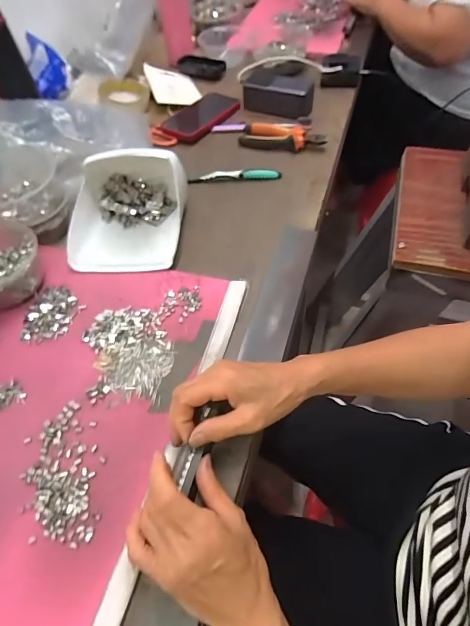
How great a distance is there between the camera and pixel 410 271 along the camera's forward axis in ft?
1.83

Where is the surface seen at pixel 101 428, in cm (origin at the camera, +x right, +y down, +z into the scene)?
(-13.6, 11.7, 39.0)

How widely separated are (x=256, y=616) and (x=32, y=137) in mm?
671

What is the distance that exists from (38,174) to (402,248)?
552 mm

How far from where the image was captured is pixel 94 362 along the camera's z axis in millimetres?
435

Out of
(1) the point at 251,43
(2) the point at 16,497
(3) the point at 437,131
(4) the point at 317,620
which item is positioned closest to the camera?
(2) the point at 16,497

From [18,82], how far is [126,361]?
1.763ft

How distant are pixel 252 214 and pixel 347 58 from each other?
0.43 metres

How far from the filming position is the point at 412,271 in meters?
0.56

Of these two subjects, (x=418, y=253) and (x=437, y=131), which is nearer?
(x=418, y=253)

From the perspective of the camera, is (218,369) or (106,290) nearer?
(218,369)

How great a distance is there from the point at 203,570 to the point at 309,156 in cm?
61.0

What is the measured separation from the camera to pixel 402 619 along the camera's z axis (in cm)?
35.6

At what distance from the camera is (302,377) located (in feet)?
1.16

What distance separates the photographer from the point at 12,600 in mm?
310

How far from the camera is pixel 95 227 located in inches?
22.08

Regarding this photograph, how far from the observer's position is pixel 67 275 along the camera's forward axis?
51.4cm

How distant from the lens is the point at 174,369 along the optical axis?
422 mm

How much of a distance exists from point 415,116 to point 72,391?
3.270ft

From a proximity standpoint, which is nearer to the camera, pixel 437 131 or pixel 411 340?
pixel 411 340

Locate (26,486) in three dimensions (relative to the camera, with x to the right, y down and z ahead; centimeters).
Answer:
(-19.7, 16.4, 36.3)

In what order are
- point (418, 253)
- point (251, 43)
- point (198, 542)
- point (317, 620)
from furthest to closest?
point (251, 43) > point (418, 253) > point (317, 620) > point (198, 542)

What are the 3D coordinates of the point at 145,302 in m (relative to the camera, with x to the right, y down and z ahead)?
(-0.111, -0.013, 0.478)
